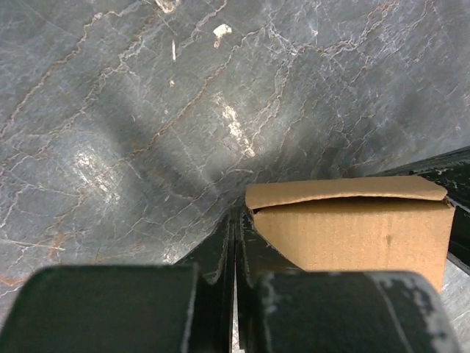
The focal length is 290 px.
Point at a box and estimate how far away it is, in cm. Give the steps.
Pixel: (352, 229)
Edges: (246, 204), (450, 237)
Apparent span = √((450 − 246)² + (237 − 204)²) = 207 px
Real span ≈ 8.7 cm
Depth = focal length × real span / apparent span = 290 × 8.7 / 207 = 12.2 cm
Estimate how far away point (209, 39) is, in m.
0.126
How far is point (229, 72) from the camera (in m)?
0.133
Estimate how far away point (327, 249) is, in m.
0.125
